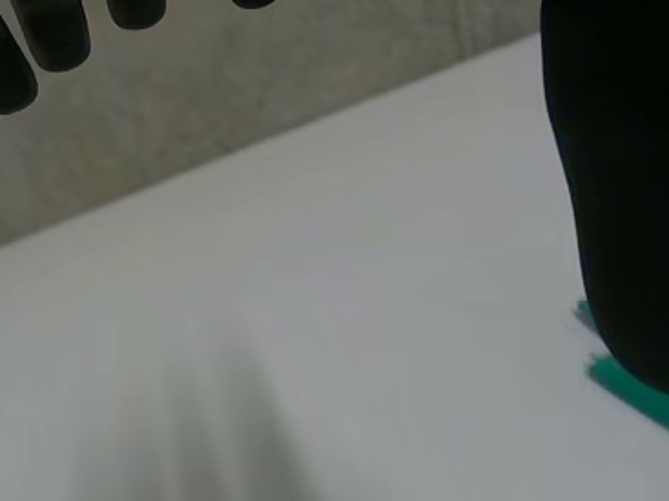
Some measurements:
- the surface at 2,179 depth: 604 millimeters
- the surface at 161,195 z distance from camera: 616 millimeters
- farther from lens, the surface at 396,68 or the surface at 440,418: the surface at 396,68
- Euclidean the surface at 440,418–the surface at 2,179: 473 millimeters
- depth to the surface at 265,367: 356 millimeters
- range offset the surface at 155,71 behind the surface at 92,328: 165 millimeters
